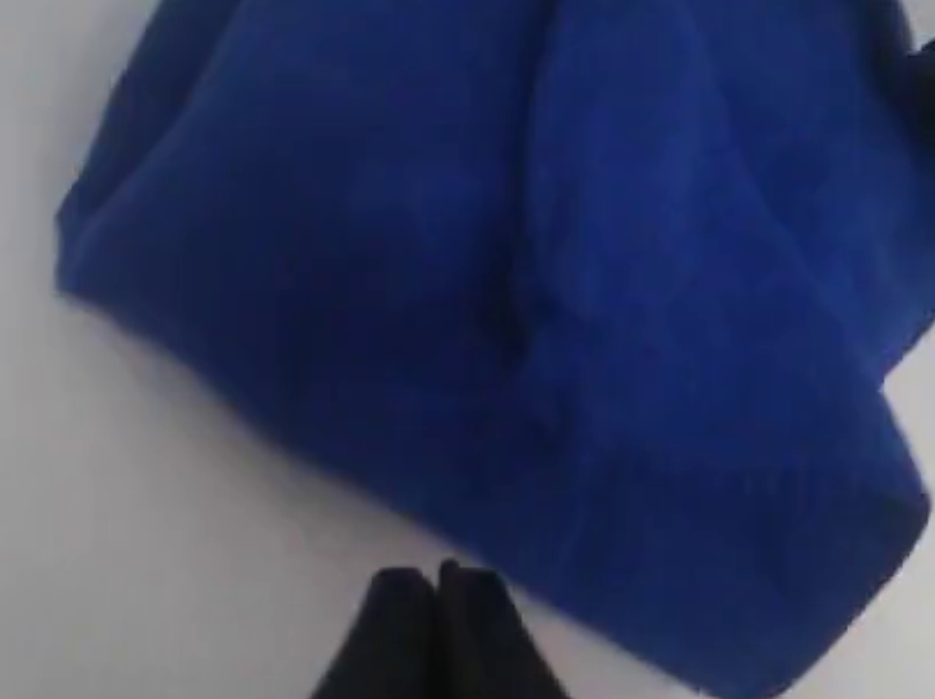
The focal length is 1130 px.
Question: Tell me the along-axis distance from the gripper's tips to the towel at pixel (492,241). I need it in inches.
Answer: Approx. 5.1 inches

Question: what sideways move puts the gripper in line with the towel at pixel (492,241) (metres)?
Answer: Right by 0.014 metres

